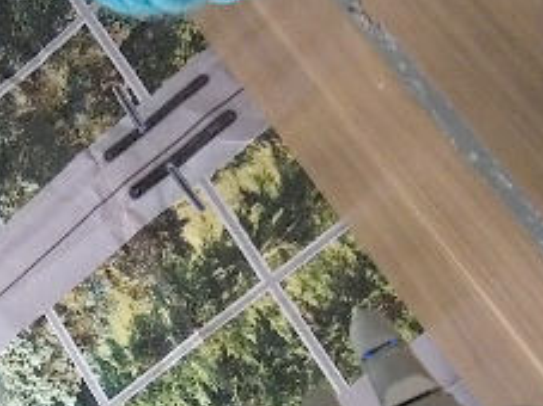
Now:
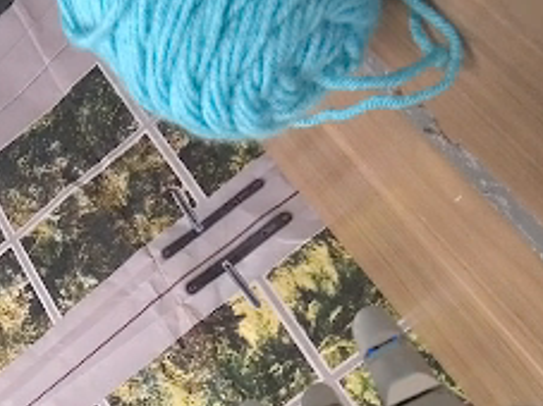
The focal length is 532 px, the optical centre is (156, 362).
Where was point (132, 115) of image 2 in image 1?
[70, 3]
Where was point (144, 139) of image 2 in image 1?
[83, 30]
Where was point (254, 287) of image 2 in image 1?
[198, 191]
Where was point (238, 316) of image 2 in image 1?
[182, 220]
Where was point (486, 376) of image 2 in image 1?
[414, 273]
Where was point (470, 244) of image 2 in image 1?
[393, 134]
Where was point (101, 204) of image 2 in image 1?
[40, 102]
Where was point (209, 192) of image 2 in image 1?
[152, 89]
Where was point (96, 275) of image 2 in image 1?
[38, 180]
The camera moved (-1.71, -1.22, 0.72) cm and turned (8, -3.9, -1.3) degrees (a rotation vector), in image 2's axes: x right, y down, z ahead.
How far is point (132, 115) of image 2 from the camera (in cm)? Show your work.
Same point in image 1: (70, 3)
Lens distortion: small, but non-square pixels can throw off triangulation
Depth: about 61.5 cm
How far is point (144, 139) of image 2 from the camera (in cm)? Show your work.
Same point in image 1: (83, 30)
Lens distortion: small, but non-square pixels can throw off triangulation
Depth: about 60.3 cm
